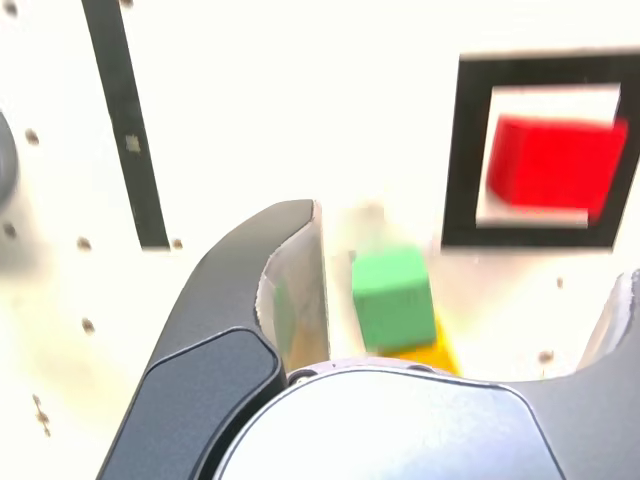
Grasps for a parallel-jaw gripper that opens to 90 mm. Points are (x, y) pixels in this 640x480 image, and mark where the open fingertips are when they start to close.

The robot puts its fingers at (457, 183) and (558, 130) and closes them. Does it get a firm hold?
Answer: No

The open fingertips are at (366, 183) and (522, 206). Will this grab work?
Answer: No

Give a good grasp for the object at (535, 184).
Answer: [[451, 155], [625, 158]]

